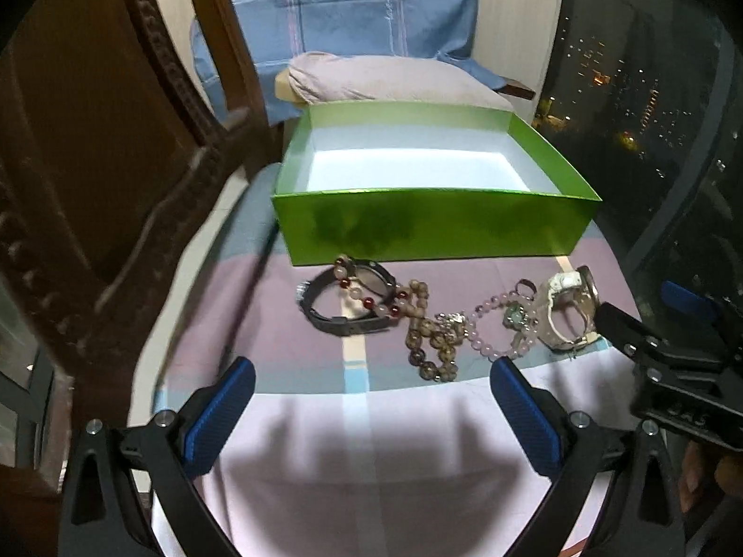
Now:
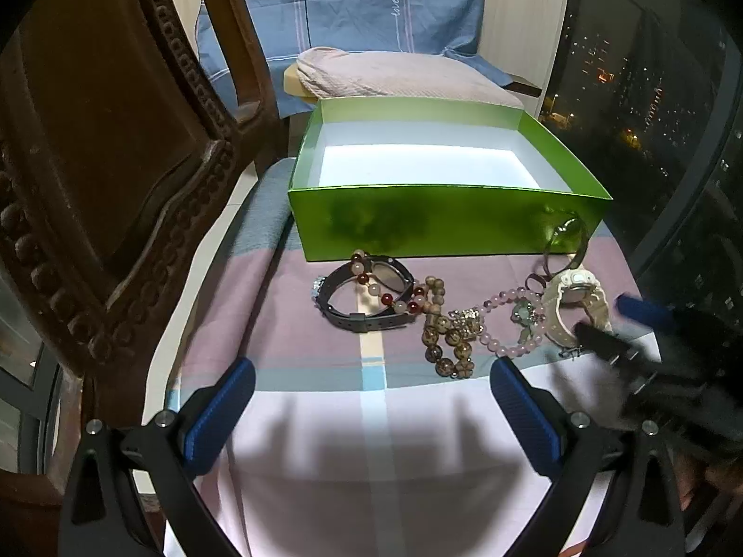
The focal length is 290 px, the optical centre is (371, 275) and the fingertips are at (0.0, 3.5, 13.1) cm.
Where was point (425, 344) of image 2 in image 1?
[408, 348]
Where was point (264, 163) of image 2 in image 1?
[253, 168]
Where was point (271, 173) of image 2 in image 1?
[260, 178]
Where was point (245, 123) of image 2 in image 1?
[234, 129]
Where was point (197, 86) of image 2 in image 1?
[184, 95]
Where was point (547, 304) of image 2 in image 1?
[539, 309]
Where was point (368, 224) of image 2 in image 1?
[352, 228]
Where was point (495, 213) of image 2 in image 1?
[482, 216]
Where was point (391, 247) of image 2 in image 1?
[375, 251]
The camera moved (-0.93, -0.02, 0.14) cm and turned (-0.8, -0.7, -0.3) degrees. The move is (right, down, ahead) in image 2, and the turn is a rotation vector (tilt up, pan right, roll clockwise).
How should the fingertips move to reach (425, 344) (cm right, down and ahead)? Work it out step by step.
Match in image 1: (408, 348)
Lens distortion: small
With the camera's turn undone = (408, 348) rotated by (0.8, 0.7, 0.3) degrees = (411, 344)
Disparity in x = 411 − 425 = -14 px
Pixels from centre = 411 − 371 = 40 px
Depth = (focal length × move right − pixels from centre × move ahead) ÷ disparity = (290 × (-0.93) − 40 × 0.14) ÷ (-14) = (-269.7 − 5.6) ÷ (-14) = -275.3 ÷ (-14) = 19.7 cm
Right of the camera ≈ 3.8 cm
Down from the camera ≈ 4.9 cm
From the fingertips = (right, down, depth) − fingertips = (3.8, 4.9, 19.7) − (0.0, 3.5, 13.1) = (3.8, 1.4, 6.6) cm
If I closed now, would that point be between the fingertips? no
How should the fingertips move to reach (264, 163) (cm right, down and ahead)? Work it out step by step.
Match in image 1: (253, 168)
Lens distortion: too large to triangulate
Estimated depth ≈ 26.6 cm
Right of the camera ≈ -10.9 cm
Down from the camera ≈ -11.5 cm
From the fingertips = (right, down, depth) − fingertips = (-10.9, -11.5, 26.6) − (0.0, 3.5, 13.1) = (-10.9, -15.0, 13.5) cm
If I closed now, would that point be between the fingertips? no
